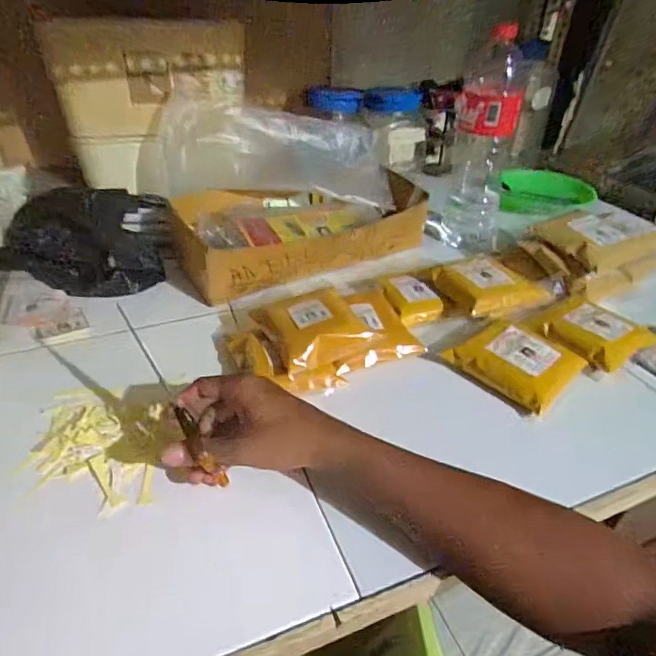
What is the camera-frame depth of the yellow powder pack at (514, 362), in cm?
55.5
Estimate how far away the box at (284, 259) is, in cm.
74.9
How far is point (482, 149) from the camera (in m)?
0.712
